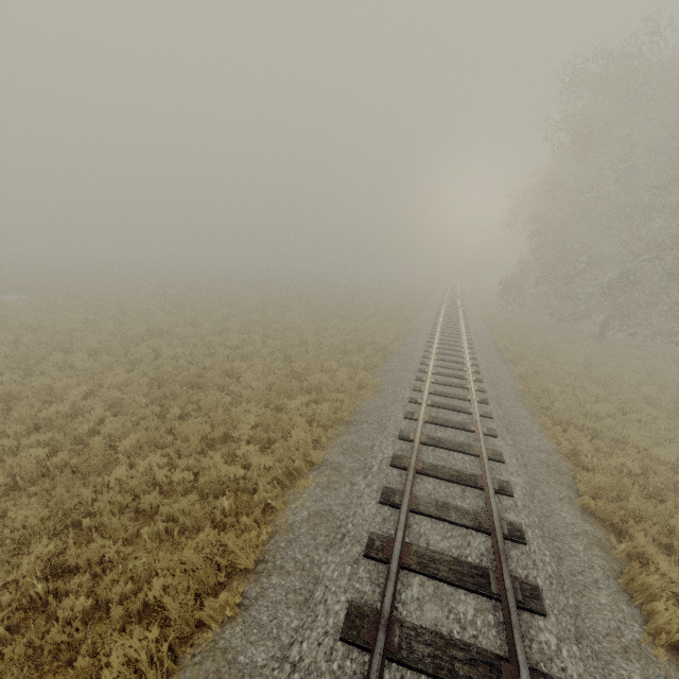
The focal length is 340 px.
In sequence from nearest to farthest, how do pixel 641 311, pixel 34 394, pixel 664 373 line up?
pixel 34 394, pixel 664 373, pixel 641 311

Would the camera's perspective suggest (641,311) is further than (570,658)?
Yes

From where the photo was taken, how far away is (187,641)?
4352 millimetres

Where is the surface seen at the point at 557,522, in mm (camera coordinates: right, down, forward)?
(4124, 3462, 6422)

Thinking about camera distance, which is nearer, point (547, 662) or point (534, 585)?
point (547, 662)

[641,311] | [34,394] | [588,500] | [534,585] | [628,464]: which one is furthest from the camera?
[641,311]

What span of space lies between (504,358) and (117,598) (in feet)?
59.9

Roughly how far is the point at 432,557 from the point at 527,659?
1504 millimetres

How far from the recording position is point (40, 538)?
17.2 ft

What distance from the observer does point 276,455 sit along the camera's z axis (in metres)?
7.96

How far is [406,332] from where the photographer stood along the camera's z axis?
72.6 feet

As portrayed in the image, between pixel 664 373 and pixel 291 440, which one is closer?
pixel 291 440

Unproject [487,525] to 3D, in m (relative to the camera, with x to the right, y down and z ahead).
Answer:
(2.58, 3.24, 5.91)

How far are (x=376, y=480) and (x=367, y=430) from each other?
2279mm

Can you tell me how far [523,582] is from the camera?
4.90 meters

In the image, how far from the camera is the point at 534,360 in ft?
61.2

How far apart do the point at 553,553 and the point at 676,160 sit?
19746 millimetres

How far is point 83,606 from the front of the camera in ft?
15.0

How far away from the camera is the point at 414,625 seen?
4219 millimetres

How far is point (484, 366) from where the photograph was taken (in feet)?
50.4

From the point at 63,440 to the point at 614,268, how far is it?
32.2m

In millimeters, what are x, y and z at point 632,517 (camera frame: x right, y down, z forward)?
(6102, 3697, 7062)
